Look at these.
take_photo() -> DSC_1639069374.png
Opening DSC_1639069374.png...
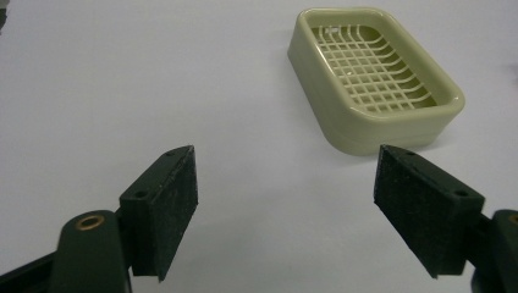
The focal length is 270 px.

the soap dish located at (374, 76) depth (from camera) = 199 mm
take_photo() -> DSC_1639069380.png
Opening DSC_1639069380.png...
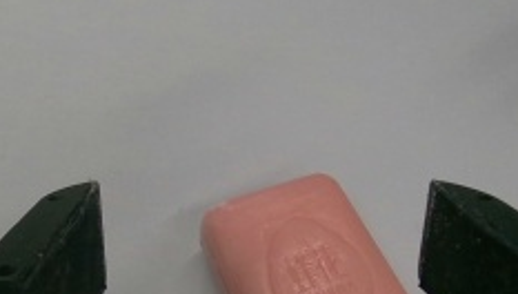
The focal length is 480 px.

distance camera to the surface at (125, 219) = 187 mm
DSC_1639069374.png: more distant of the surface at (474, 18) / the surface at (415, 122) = the surface at (474, 18)
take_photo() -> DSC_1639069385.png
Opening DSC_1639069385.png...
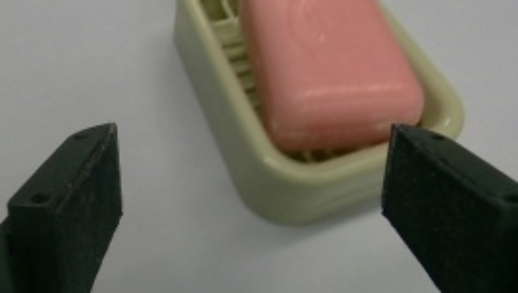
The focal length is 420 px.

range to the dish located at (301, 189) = 144 mm
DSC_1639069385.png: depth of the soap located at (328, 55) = 150 mm
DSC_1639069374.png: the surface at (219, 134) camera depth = 173 mm
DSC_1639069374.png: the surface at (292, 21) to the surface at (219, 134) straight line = 157 mm
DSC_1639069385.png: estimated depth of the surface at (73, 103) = 179 mm
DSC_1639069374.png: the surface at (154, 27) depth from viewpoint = 236 mm
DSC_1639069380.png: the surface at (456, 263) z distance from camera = 92 mm
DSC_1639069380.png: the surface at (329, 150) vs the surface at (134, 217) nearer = the surface at (134, 217)
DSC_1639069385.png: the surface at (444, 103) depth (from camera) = 166 mm
